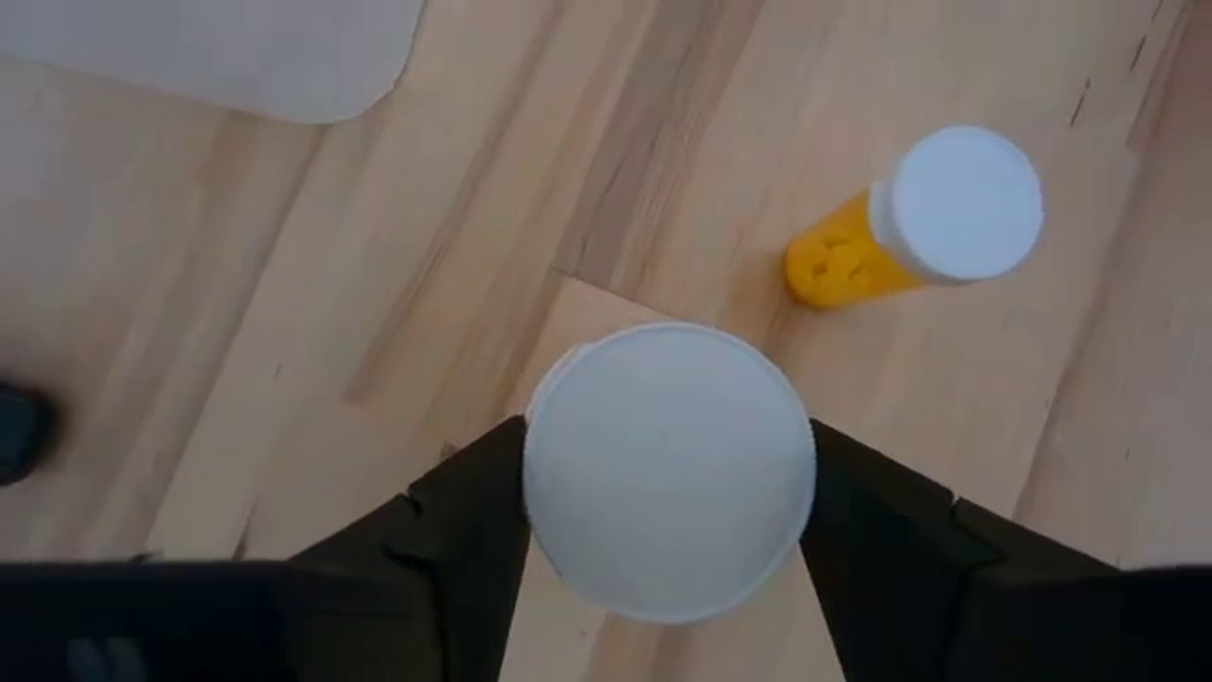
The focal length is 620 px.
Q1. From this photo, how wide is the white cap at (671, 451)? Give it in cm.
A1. ~4.4 centimetres

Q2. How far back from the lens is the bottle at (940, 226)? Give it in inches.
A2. ~4.2 inches

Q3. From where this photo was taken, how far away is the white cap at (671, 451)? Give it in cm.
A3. ~9.1 centimetres

